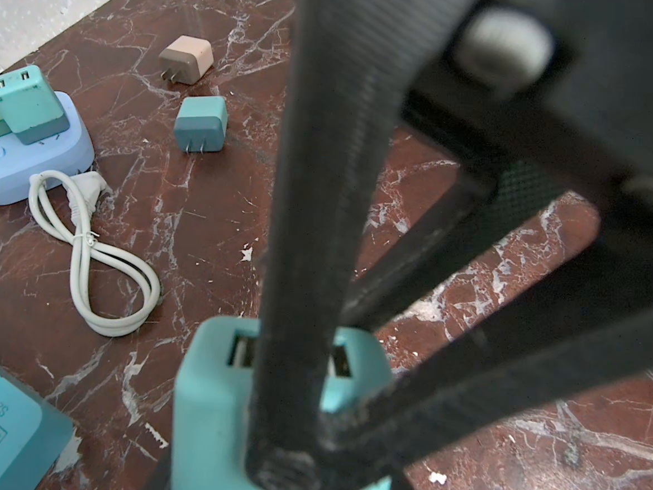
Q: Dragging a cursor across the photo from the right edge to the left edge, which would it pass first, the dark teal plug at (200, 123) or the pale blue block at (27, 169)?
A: the dark teal plug
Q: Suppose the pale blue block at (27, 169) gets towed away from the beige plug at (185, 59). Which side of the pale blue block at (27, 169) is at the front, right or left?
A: left
